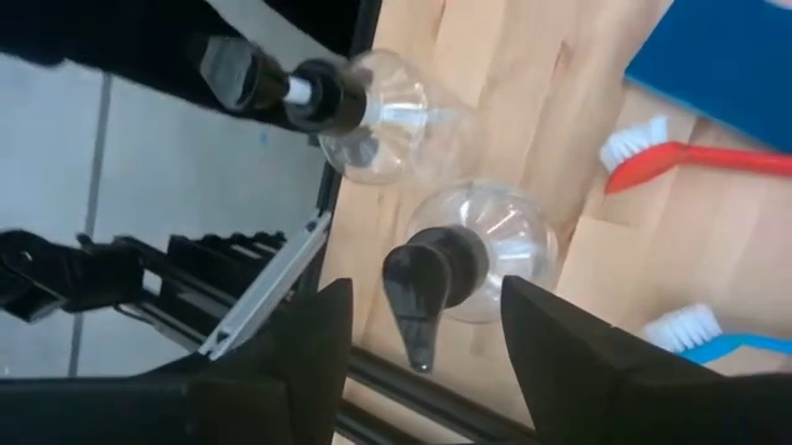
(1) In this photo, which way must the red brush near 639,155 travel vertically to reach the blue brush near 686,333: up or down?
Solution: Down.
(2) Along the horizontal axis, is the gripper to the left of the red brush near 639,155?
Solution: Yes.
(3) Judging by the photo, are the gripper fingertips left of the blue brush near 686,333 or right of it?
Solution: Left.
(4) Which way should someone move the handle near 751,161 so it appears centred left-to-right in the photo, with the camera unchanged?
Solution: Left.
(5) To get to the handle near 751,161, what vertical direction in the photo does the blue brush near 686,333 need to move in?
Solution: Up.
